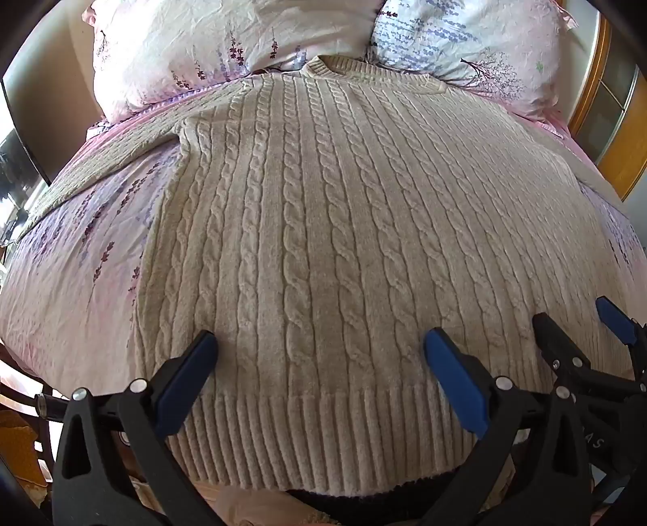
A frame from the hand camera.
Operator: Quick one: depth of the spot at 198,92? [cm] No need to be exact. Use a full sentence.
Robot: Along the camera's viewing axis, the spot at 198,92 is 30 cm out.
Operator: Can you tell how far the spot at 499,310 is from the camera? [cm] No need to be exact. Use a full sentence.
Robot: From the viewpoint of this photo, the spot at 499,310 is 11 cm away.
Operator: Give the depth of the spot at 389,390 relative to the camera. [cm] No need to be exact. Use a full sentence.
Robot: The spot at 389,390 has a depth from the camera of 10 cm.
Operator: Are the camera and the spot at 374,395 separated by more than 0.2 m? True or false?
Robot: False.
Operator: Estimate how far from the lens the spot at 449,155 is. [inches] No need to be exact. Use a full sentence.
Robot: The spot at 449,155 has a depth from the camera of 7 in.
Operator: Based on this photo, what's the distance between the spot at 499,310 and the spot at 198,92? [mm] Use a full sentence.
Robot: The direct distance between the spot at 499,310 and the spot at 198,92 works out to 477 mm.
